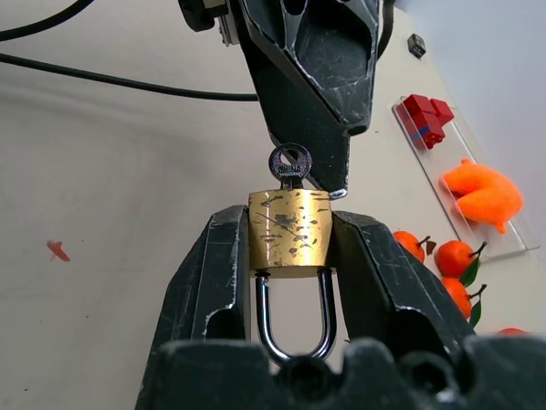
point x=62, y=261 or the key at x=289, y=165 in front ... key at x=289, y=165
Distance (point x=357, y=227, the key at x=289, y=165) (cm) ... 2.9
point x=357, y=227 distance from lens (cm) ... 8.9
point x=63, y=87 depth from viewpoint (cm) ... 25.2
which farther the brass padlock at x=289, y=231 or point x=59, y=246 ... point x=59, y=246
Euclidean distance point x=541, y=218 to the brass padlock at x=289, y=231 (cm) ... 55.9
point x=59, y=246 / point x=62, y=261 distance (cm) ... 1.0
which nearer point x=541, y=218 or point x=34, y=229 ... point x=34, y=229
